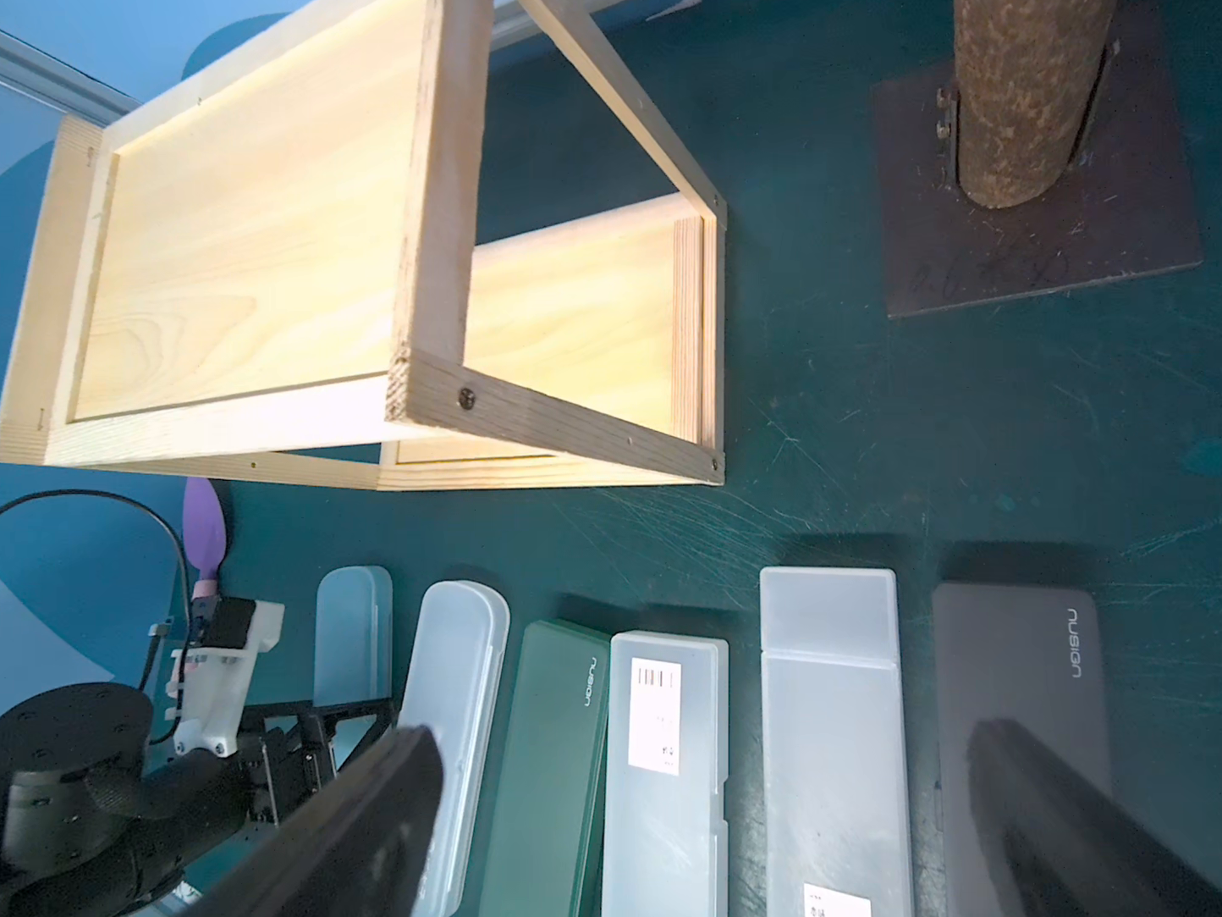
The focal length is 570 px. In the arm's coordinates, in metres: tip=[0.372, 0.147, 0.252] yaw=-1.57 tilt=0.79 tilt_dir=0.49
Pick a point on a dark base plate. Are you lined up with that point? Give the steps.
Dark base plate: pixel (1040, 226)
Going straight down, the gripper lands at: (878, 646)
Offset right in the picture ≈ 0.093 m
Offset up in the picture ≈ 0.202 m
Picture right, in the arm's axes = (cos(yaw), sin(yaw)) = (cos(-1.57), sin(-1.57)) = (0.001, -1.000)
Picture up, in the arm's axes = (-sin(yaw), cos(yaw)) = (1.000, 0.001)
Move = offset right × picture right + offset up × picture up = 0.093 × (0.001, -1.000) + 0.202 × (1.000, 0.001) = (0.202, -0.093) m
Target = tip + move = (0.372, 0.147) + (0.202, -0.093) = (0.574, 0.054) m
Distance to move = √(0.202² + (-0.093)²) = 0.222 m
Lined up (within 0.02 m)? 0.222 ≥ 0.02, so no
